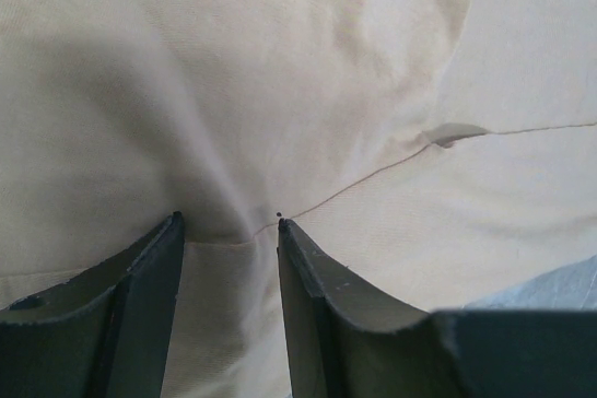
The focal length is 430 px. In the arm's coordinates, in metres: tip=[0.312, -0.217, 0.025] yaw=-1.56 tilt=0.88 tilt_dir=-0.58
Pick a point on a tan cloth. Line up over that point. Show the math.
Tan cloth: pixel (109, 71)
Where the gripper would land: (208, 216)
Offset right in the picture: about -0.033 m
Offset up in the picture: about 0.052 m
Picture right, in the arm's axes = (cos(yaw), sin(yaw)) = (cos(-1.56), sin(-1.56)) = (0.011, -1.000)
Picture up, in the arm's axes = (-sin(yaw), cos(yaw)) = (1.000, 0.011)
Move = offset right * picture right + offset up * picture up = -0.033 * (0.011, -1.000) + 0.052 * (1.000, 0.011) = (0.052, 0.034) m
Goal = tip + move = (0.312, -0.217) + (0.052, 0.034) = (0.364, -0.183) m
Length of the move = sqrt(0.052^2 + 0.034^2) = 0.062 m
Lined up before moving (within 0.02 m)? 0.062 >= 0.02, so no
